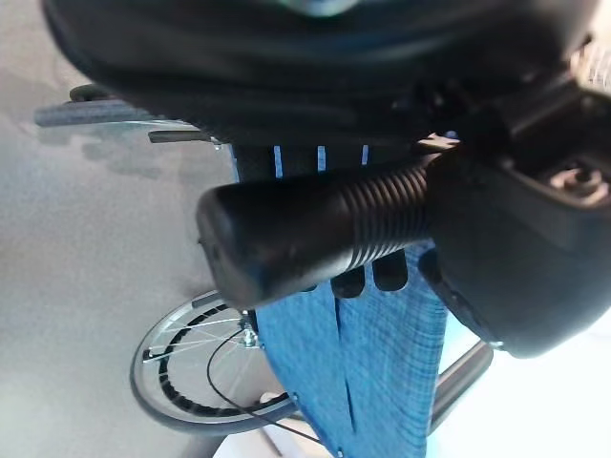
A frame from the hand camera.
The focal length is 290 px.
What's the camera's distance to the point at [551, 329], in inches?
It's 2.4 inches away.
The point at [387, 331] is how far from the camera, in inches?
Maybe 9.1 inches.
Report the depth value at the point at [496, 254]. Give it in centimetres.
Close to 6.1 centimetres.
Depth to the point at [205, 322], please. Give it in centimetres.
Its depth is about 71.7 centimetres.
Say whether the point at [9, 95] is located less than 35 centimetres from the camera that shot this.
No
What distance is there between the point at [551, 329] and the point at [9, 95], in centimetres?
Approximately 79.4 centimetres.
